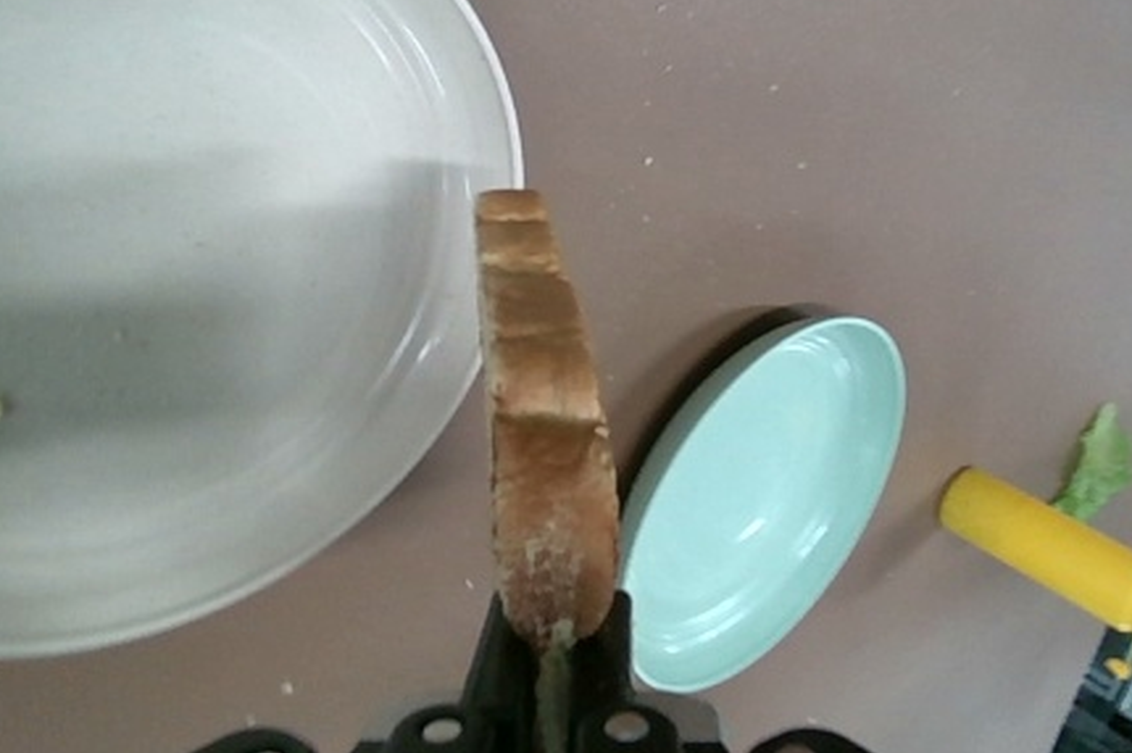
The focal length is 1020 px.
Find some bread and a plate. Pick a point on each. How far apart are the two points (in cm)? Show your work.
Bread: at (551, 464), depth ≈ 13.2 cm
Plate: at (143, 122), depth ≈ 24.2 cm
Difference in the image plane ≈ 12.1 cm
Depth difference = 24.2 - 13.2 = 11.0 cm
Straight-line distance = sqrt(difference in the image plane^2 + depth difference^2) = sqrt(12.1^2 + 11.0^2) = 16.4 cm
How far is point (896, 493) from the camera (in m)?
0.665
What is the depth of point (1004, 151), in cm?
59.2
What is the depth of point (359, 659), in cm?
37.1
